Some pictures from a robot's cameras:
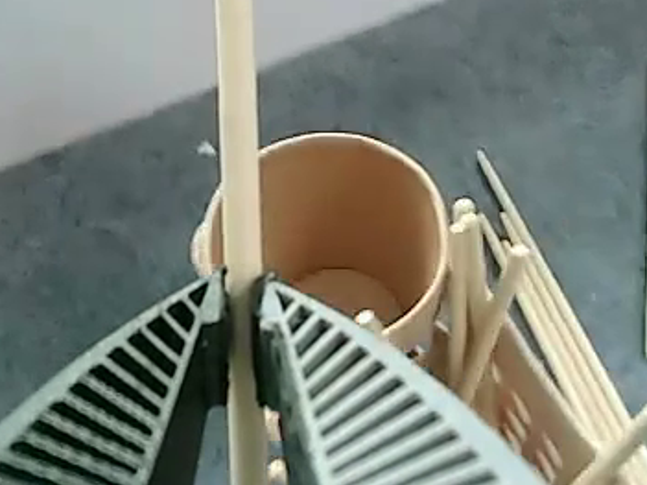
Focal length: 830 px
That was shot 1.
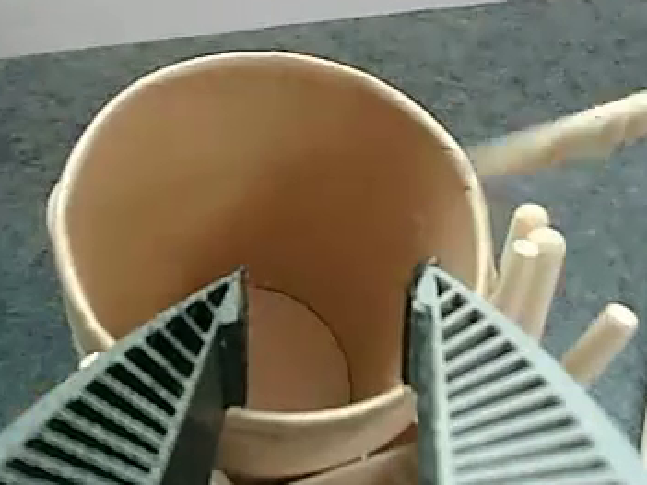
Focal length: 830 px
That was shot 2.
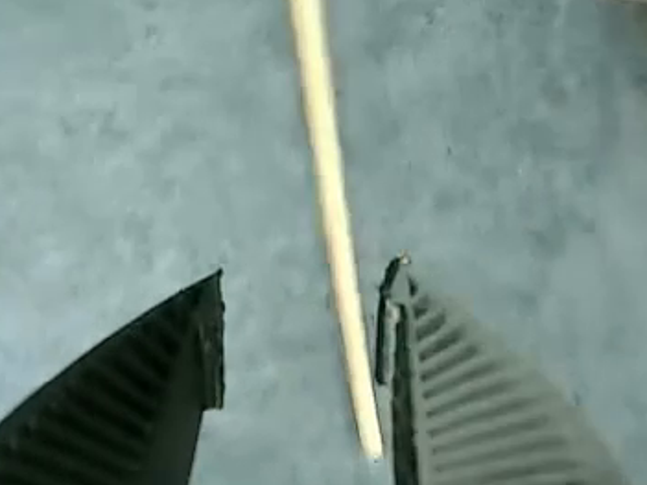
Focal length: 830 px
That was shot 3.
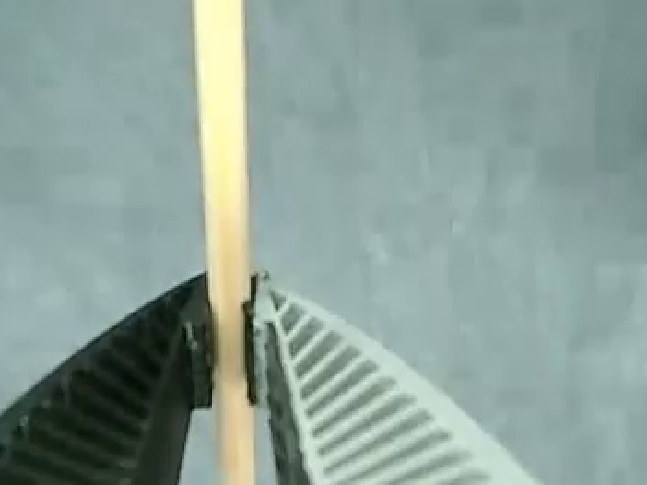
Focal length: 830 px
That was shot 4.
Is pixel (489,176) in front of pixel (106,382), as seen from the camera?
nope
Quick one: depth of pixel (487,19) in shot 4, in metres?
about 0.209 m
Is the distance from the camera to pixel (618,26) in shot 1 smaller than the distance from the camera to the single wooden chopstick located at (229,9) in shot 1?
nope
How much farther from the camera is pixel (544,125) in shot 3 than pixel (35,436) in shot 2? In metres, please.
0.088 m
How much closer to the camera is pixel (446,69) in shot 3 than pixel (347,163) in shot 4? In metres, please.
0.049 m
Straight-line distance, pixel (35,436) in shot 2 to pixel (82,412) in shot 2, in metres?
about 0.007 m
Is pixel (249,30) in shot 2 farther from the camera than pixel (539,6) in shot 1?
nope
